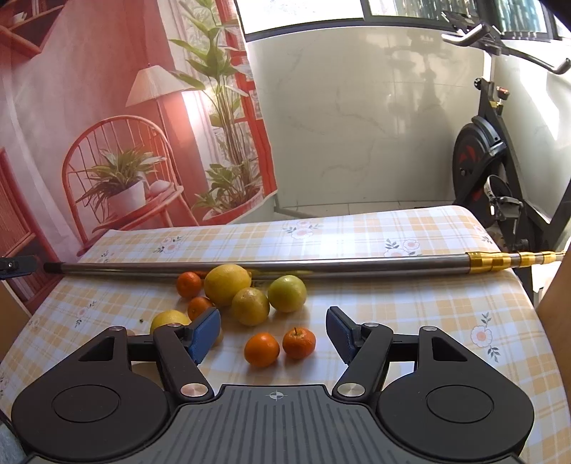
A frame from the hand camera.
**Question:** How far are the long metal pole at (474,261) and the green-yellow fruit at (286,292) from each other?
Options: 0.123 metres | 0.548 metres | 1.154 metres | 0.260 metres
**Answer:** 0.260 metres

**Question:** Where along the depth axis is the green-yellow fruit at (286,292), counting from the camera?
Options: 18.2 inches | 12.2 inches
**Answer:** 12.2 inches

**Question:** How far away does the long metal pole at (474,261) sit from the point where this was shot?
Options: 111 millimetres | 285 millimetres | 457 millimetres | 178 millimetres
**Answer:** 285 millimetres

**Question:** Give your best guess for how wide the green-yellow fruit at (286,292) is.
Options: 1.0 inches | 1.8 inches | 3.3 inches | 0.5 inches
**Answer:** 1.8 inches

